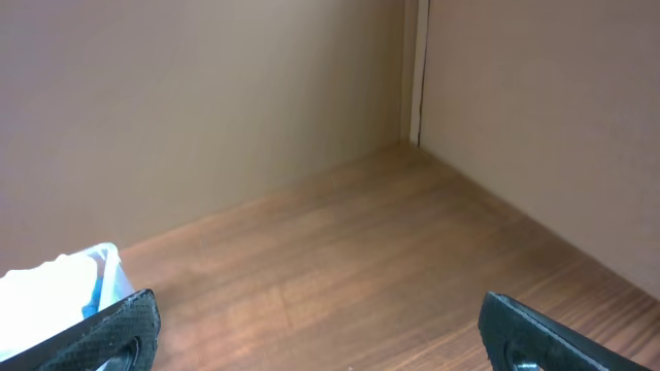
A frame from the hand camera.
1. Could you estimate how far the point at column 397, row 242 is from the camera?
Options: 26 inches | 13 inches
26 inches
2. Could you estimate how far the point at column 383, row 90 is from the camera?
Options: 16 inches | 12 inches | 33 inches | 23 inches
33 inches
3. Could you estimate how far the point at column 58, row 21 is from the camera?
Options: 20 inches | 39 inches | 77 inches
20 inches
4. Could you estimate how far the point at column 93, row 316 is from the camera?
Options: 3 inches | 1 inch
3 inches
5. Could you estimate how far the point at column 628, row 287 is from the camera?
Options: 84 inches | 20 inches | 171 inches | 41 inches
20 inches
